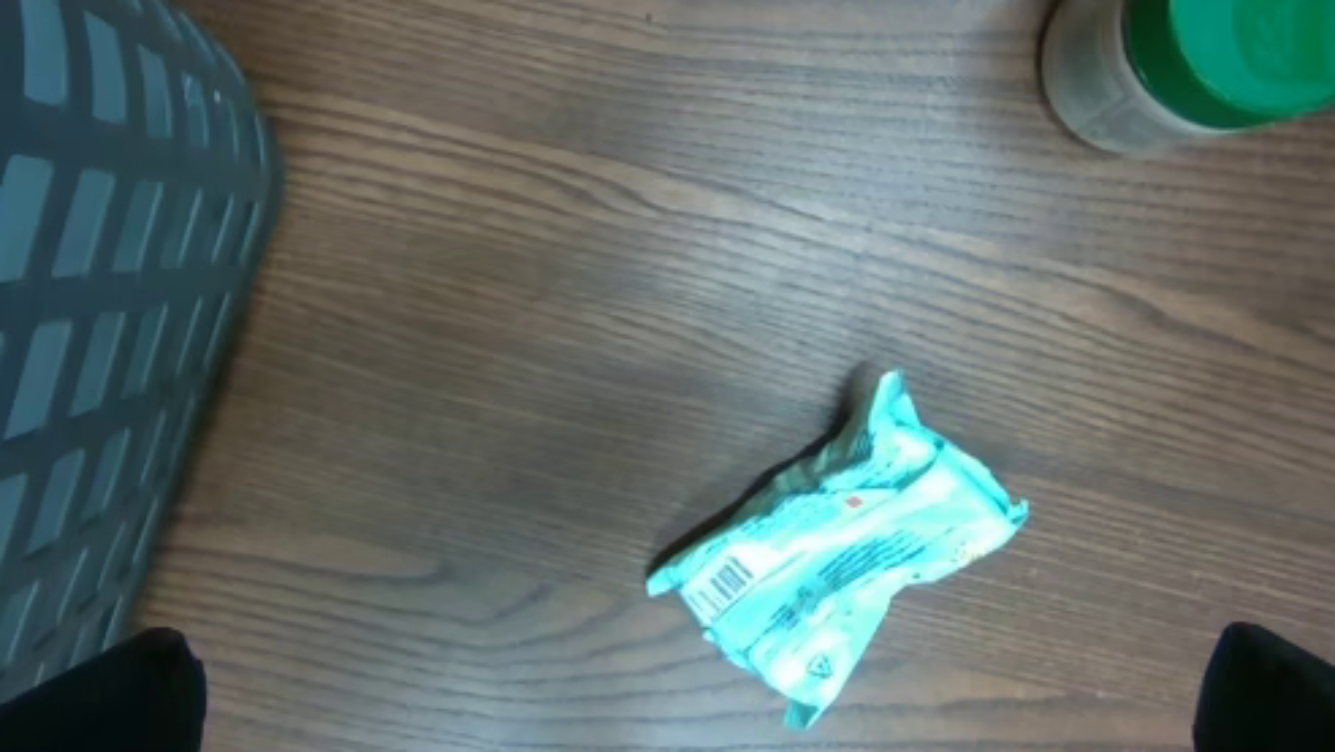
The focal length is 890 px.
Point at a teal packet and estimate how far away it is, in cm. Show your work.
Position in the image: (880, 514)
Endpoints: (726, 654), (949, 444)
Size in pixels = √((949 - 726)² + (654 - 444)²) = 306 px
Real size ≈ 11.2 cm
Distance from the camera = focal length · real size / size in pixels = 890 · 11.2 / 306 = 32.6 cm
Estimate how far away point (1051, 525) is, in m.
0.34
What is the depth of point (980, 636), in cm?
34.8
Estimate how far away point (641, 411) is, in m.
0.34
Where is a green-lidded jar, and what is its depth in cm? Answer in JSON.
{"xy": [1214, 39], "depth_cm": 23.9}
